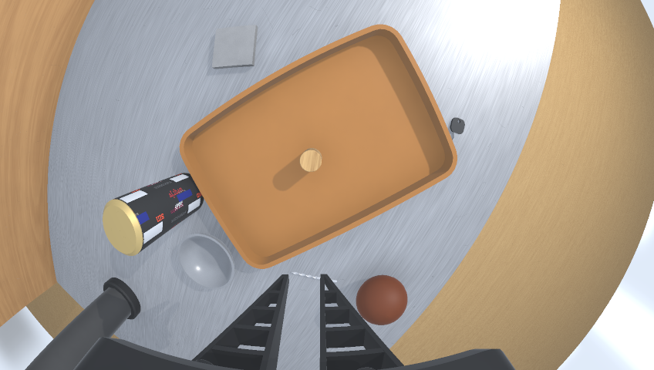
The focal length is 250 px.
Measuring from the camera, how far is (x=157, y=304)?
0.330 m

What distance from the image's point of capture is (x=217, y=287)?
28.5 cm

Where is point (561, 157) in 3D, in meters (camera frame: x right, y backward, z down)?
(1.475, -1.036, -0.172)

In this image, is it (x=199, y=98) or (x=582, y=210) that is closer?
(x=199, y=98)

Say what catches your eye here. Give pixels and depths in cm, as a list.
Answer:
- cylinder (311,159): 24.6 cm
- tray (335,116): 26.6 cm
- ball (382,300): 25.7 cm
- tile (234,47): 23.9 cm
- key (456,129): 27.0 cm
- can (150,212): 17.5 cm

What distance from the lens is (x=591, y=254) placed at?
123.1cm

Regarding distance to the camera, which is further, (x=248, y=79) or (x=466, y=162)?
(x=466, y=162)

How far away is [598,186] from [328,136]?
231.6 centimetres

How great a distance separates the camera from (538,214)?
1.114 meters

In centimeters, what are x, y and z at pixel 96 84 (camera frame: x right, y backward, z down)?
(-36.9, -24.5, -16.1)

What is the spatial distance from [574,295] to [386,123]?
110.93 inches

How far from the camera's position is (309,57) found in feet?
0.761

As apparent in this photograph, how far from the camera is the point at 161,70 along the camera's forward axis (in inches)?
9.80

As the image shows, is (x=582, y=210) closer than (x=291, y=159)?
No

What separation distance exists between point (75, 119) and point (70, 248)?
0.282 m

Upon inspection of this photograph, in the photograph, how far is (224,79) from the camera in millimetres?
256

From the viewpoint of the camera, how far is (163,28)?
235 mm

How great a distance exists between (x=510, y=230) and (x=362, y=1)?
1.435m
